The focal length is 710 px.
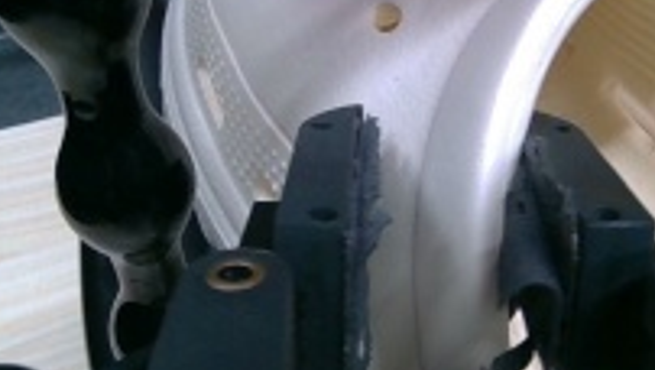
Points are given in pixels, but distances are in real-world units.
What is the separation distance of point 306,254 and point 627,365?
1.49 inches

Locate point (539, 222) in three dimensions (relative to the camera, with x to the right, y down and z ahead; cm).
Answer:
(2.6, 0.4, 8.4)

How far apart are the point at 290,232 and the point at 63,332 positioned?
0.925 feet

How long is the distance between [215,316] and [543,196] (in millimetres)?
41

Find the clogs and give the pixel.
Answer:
(595, 50)

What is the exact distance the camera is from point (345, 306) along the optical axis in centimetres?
8.0

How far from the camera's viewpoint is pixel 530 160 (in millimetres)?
87

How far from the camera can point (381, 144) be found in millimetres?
100

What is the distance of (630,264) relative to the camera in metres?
0.074

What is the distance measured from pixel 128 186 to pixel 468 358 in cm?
4.5

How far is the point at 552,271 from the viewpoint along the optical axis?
7.9 cm

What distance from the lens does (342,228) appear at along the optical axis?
7.8cm

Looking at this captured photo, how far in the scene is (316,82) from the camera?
12.8cm

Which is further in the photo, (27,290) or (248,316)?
(27,290)

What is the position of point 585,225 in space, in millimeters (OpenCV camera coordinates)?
(27, 4, 74)

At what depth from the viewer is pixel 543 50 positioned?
0.089 meters

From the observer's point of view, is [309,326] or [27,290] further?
[27,290]
